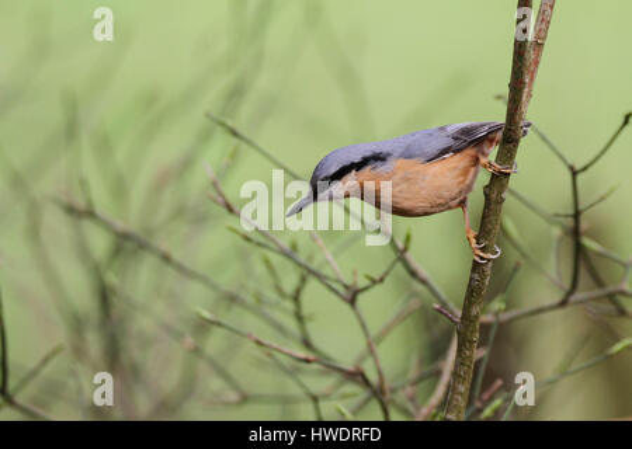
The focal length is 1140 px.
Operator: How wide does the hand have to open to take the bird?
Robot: ~4.3 centimetres
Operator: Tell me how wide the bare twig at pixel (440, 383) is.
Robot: ~0.7 centimetres
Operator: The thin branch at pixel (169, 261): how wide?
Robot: ~0.7 centimetres
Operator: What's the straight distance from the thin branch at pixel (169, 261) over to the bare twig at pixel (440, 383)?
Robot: ~20.2 centimetres
